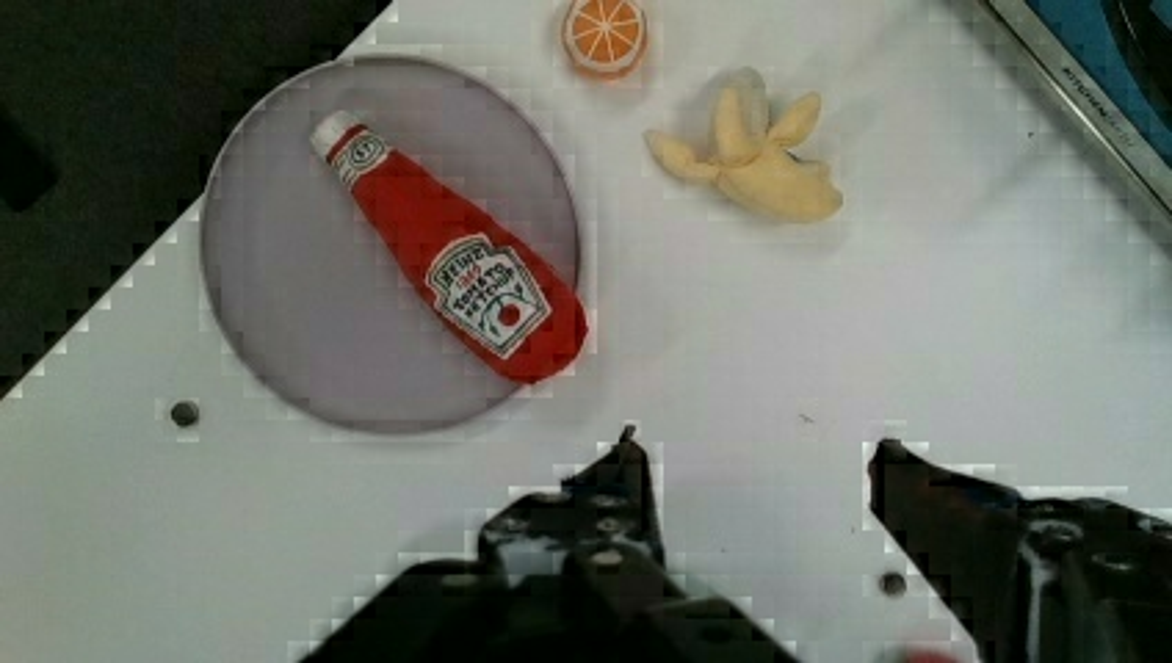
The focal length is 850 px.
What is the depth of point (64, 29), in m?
1.306
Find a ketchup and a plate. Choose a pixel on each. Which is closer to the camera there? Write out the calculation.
Ketchup: at (449, 252), depth ~ 50.1 cm
Plate: at (288, 332), depth ~ 55.4 cm
Depths: 50.1 < 55.4
Answer: ketchup
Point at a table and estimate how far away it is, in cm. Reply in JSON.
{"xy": [858, 319], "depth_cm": 58.2}
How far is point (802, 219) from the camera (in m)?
0.563
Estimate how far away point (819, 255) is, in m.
0.581
